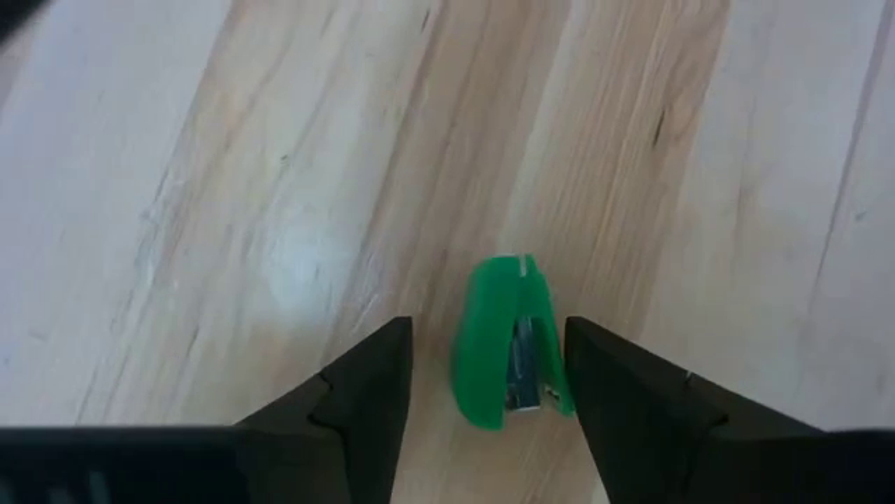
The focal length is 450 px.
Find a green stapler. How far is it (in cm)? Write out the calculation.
Position in the image: (509, 340)
Edge pixels: (485, 260), (515, 411)
Apparent span = sqrt((515 - 485)^2 + (411 - 260)^2) = 154 px
True span ≈ 3.6 cm
Depth = focal length * true span / apparent span = 450 * 3.6 / 154 = 10.5 cm
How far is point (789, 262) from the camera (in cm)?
12.3
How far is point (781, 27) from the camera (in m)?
0.129
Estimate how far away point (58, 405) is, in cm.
11.0
